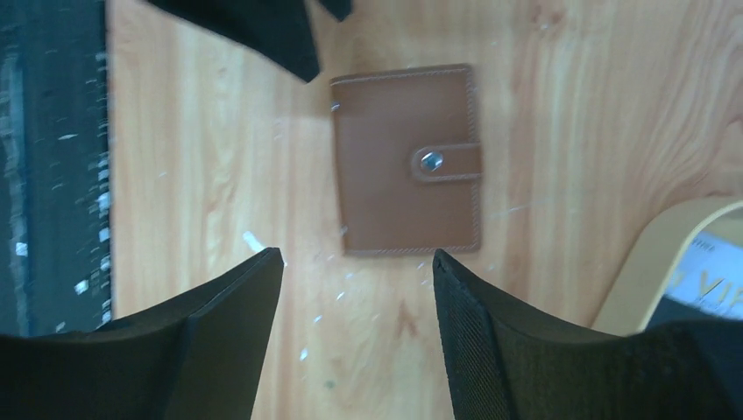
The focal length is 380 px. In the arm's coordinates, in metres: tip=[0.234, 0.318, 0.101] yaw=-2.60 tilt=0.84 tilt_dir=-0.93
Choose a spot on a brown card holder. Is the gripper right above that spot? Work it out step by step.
Brown card holder: pixel (408, 162)
Spot straight below the gripper: (372, 235)
Error right in the picture ≈ 0.021 m
Error up in the picture ≈ 0.045 m
Picture right, in the arm's axes = (cos(yaw), sin(yaw)) = (cos(-2.60), sin(-2.60)) = (-0.857, -0.516)
Picture up, in the arm's axes = (-sin(yaw), cos(yaw)) = (0.516, -0.857)
Move = error right * picture right + error up * picture up = 0.021 * (-0.857, -0.516) + 0.045 * (0.516, -0.857) = (0.005, -0.049) m
Goal = tip + move = (0.234, 0.318) + (0.005, -0.049) = (0.239, 0.269) m
Length of the move = sqrt(0.005^2 + (-0.049)^2) = 0.049 m
Lined up (within 0.02 m)? 0.049 >= 0.02, so no
